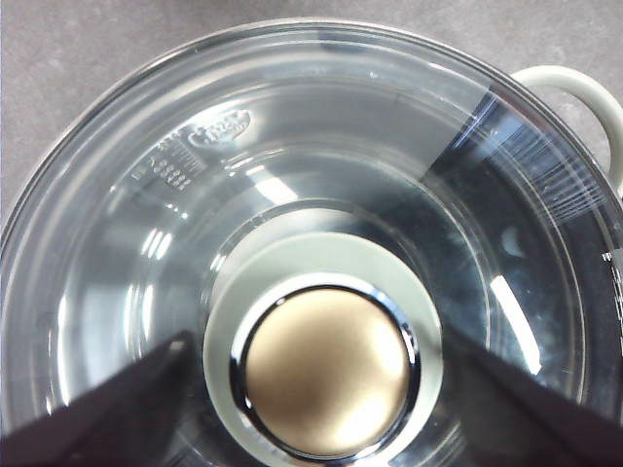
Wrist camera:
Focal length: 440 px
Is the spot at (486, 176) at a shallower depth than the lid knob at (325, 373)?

nope

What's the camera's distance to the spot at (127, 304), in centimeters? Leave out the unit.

20.6

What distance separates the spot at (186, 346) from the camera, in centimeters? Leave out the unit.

11.6

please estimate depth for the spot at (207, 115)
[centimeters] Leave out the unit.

18.0

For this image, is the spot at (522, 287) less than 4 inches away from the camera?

nope

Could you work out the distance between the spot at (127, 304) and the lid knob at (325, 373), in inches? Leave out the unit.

5.4

